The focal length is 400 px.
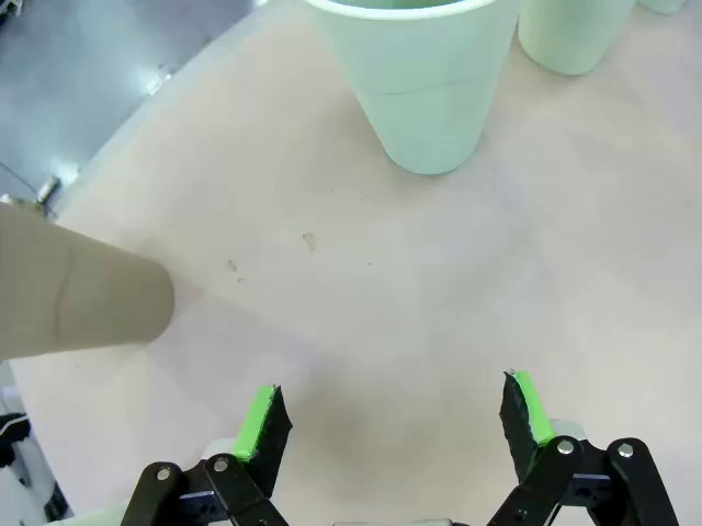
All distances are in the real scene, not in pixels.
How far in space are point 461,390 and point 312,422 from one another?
96 mm

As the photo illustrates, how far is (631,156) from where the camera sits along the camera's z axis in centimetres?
21.9

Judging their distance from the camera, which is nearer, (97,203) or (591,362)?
(591,362)

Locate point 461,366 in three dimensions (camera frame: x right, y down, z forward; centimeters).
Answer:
(6.5, 5.7, 22.9)

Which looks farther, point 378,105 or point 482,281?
point 482,281

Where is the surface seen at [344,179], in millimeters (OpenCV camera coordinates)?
(-6, -61, 259)

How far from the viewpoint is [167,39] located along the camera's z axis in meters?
1.51

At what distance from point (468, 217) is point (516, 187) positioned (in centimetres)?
3.7

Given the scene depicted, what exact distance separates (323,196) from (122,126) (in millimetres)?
1694

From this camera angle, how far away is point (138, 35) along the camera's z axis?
1574 millimetres

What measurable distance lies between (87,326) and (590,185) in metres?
0.32

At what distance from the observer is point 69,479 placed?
0.28m

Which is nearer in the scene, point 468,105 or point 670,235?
point 468,105

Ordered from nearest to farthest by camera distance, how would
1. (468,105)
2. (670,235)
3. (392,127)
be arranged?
(468,105), (392,127), (670,235)

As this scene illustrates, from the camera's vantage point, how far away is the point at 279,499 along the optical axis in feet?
0.79

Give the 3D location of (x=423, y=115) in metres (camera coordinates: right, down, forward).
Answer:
(0.030, -0.067, 0.160)

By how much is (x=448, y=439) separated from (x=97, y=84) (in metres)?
2.20

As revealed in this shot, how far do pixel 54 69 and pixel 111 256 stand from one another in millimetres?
2604

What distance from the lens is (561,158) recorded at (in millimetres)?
231

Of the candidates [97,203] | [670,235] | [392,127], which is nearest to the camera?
[392,127]

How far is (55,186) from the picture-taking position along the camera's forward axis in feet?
5.05

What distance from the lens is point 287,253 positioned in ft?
0.86

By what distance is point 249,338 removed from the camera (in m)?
0.26
